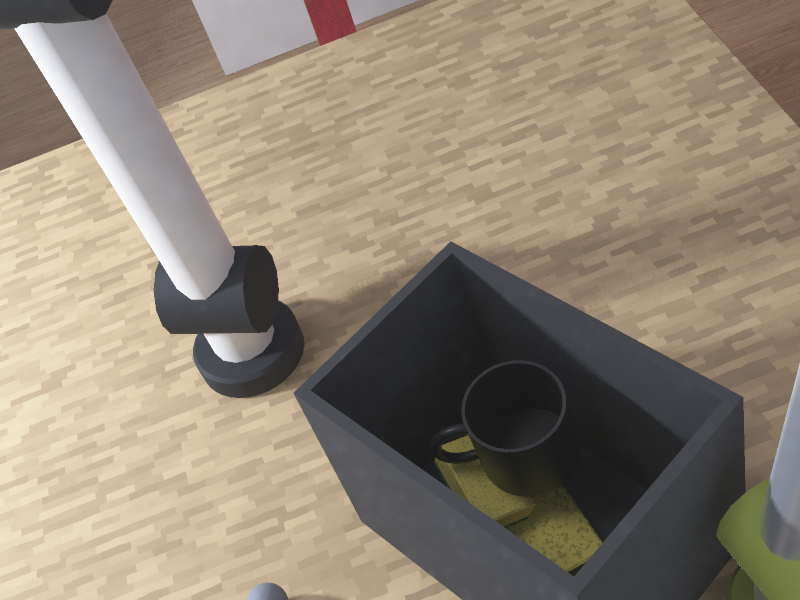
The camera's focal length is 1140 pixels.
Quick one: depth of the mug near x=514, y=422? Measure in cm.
About 104.7 centimeters.

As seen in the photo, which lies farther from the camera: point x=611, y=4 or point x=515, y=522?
Point x=611, y=4.

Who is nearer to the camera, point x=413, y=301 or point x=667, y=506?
Point x=667, y=506.

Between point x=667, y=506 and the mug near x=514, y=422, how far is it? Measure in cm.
About 23.5 centimeters.

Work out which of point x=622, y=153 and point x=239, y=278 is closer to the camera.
Point x=239, y=278.

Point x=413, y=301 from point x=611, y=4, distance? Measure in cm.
About 72.4 centimeters.

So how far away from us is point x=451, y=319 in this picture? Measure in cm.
About 105.9 centimeters.

